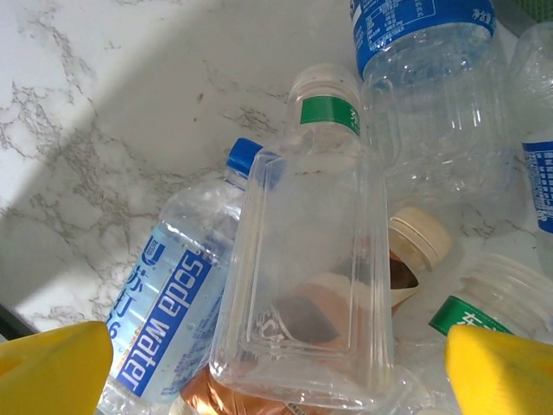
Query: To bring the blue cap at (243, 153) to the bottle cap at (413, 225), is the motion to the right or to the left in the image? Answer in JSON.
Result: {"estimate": "right"}
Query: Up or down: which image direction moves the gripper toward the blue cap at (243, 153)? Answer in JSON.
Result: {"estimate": "up"}
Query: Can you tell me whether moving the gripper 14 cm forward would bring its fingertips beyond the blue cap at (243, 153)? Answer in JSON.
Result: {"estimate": true}
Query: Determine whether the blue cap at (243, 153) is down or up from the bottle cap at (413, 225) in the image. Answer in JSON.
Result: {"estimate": "up"}
